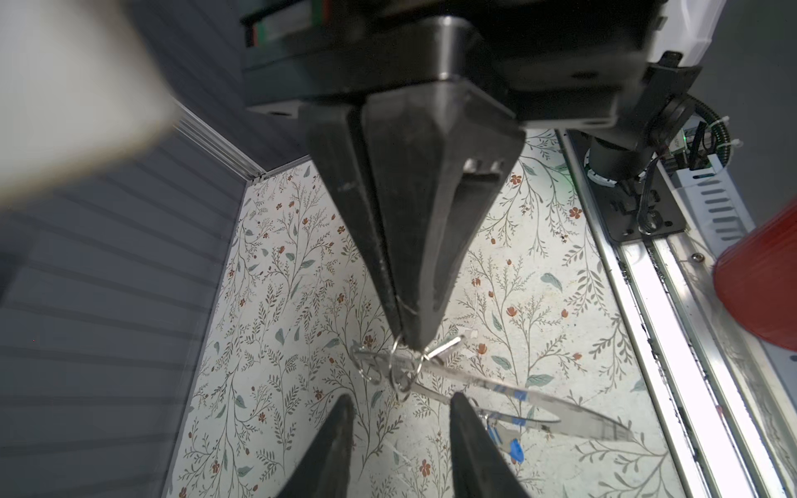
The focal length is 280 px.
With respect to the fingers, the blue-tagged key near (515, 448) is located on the right.
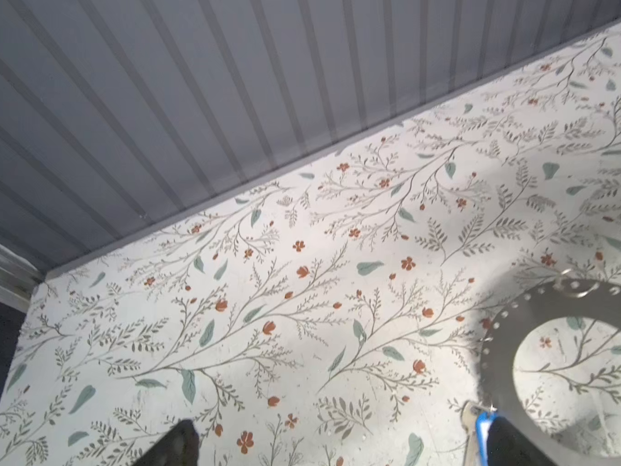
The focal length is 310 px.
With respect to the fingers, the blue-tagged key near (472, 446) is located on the right.
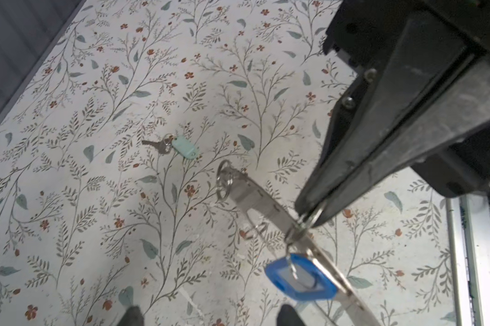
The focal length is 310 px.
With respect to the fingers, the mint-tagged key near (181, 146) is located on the left.
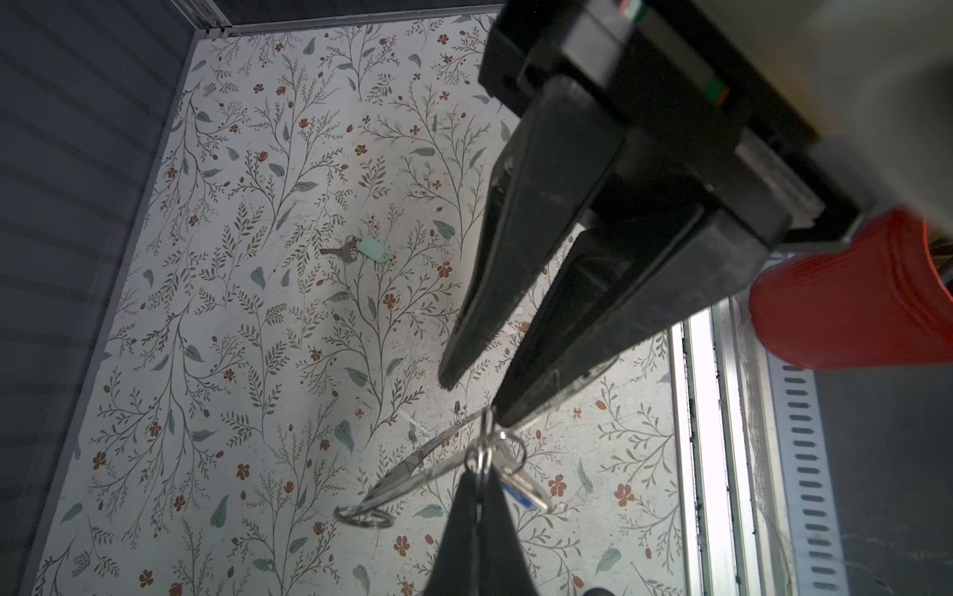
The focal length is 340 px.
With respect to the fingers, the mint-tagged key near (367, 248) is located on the left.
